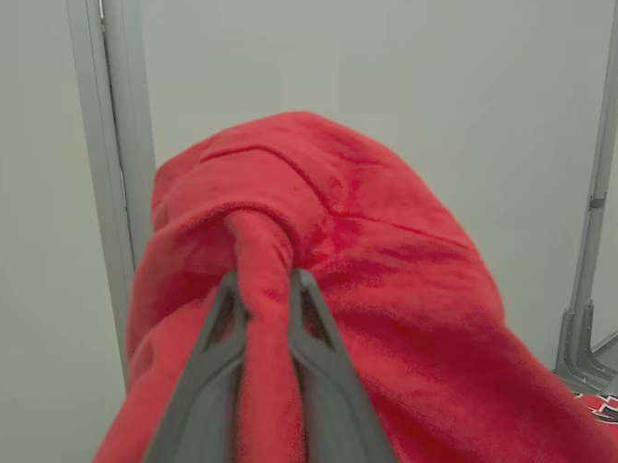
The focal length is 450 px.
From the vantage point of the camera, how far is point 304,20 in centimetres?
55.9

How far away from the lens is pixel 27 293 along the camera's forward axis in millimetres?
433

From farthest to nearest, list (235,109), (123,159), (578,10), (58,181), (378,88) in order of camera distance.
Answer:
(578,10)
(378,88)
(235,109)
(123,159)
(58,181)

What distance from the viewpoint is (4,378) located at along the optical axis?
43.1 centimetres

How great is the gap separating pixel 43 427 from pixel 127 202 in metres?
0.269

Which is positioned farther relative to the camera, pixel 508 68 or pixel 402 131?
pixel 508 68

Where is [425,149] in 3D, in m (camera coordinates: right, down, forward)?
(0.181, -0.127, 0.717)

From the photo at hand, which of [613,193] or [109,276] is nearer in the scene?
[109,276]

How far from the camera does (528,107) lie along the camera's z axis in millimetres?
845

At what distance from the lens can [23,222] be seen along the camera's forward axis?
16.55 inches

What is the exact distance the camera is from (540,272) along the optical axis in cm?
98.6

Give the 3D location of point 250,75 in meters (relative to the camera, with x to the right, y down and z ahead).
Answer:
(-0.069, -0.183, 0.531)

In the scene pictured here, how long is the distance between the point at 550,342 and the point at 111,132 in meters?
1.063

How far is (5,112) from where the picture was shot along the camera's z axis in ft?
1.306

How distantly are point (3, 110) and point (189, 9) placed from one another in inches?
8.47

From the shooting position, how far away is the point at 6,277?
419 millimetres

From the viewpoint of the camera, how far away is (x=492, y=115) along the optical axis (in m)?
0.792

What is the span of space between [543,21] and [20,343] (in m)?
0.946

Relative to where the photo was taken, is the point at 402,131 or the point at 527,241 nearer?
the point at 402,131

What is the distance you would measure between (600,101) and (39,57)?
1052 mm

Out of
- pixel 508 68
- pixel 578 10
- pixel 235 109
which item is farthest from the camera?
pixel 578 10

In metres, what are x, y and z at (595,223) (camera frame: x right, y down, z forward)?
(0.644, -0.017, 1.036)

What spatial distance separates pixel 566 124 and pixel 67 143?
2.982 ft
